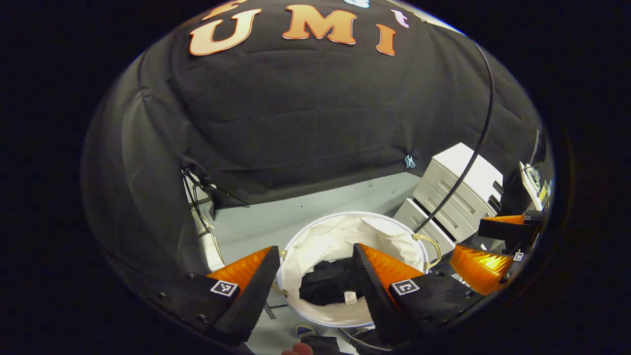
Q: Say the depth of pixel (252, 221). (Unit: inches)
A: Somewhere near 40.5 inches.
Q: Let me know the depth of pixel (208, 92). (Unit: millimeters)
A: Estimated at 465 millimeters.
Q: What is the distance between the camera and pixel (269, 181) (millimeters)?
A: About 979 millimeters from the camera.
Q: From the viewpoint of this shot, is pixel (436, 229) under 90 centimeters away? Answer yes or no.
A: yes
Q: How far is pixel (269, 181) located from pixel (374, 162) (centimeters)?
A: ~74.8 centimeters
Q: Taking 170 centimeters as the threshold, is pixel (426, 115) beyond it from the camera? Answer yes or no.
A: no
